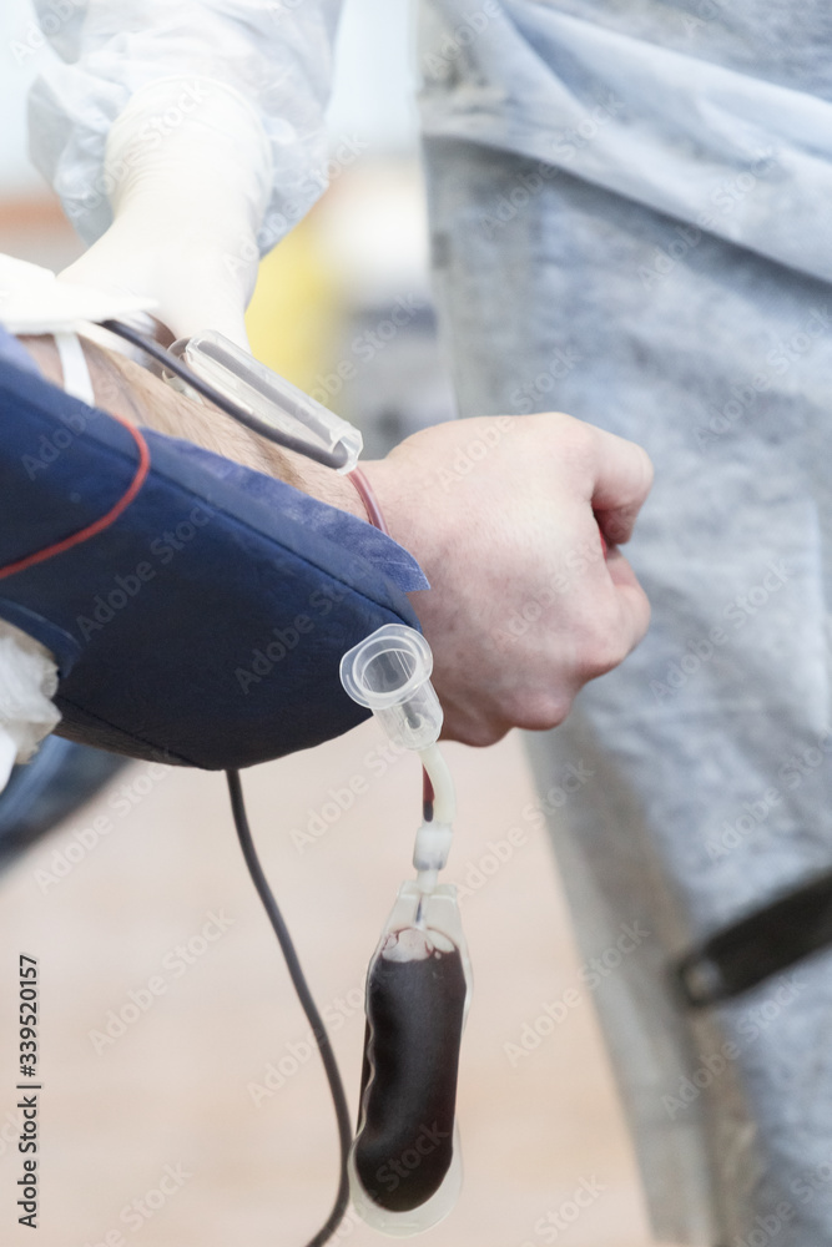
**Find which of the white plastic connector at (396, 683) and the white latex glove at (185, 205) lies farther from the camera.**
white latex glove

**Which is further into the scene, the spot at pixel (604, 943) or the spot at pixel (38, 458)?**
spot at pixel (604, 943)

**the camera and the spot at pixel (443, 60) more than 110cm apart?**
No

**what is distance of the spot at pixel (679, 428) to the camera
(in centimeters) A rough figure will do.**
56

